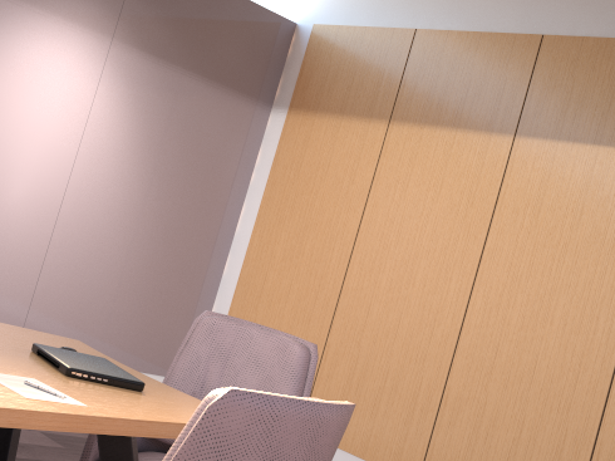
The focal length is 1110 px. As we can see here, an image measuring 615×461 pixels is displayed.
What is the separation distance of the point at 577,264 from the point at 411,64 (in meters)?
2.05

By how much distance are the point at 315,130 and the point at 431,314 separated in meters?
1.88

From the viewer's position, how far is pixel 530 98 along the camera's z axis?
22.9 feet

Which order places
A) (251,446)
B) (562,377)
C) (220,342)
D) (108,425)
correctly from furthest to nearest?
(562,377)
(220,342)
(108,425)
(251,446)

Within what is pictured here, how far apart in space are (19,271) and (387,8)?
10.5 ft

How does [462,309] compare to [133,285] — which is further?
[133,285]

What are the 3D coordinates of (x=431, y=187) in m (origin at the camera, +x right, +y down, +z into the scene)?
(0.82, -0.28, 7.37)

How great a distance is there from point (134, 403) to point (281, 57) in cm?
616

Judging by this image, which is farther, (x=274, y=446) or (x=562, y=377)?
(x=562, y=377)

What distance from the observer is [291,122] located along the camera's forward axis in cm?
849

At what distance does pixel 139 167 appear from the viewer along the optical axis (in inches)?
314

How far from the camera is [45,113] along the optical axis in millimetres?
7393

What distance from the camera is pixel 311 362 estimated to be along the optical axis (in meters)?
3.95

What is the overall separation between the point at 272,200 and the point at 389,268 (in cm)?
136

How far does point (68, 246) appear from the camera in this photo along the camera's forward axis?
7.69 metres

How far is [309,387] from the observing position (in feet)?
12.9

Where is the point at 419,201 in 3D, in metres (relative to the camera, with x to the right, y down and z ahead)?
(0.75, -0.19, 7.41)

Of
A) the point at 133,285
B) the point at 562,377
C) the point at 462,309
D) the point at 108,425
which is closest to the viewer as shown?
the point at 108,425

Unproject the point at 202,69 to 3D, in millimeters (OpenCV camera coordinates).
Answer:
(-776, -1190, 8190)

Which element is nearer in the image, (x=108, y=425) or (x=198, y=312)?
(x=108, y=425)

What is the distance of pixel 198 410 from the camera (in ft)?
6.75

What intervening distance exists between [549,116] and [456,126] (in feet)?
2.33

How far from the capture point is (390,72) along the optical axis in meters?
7.88
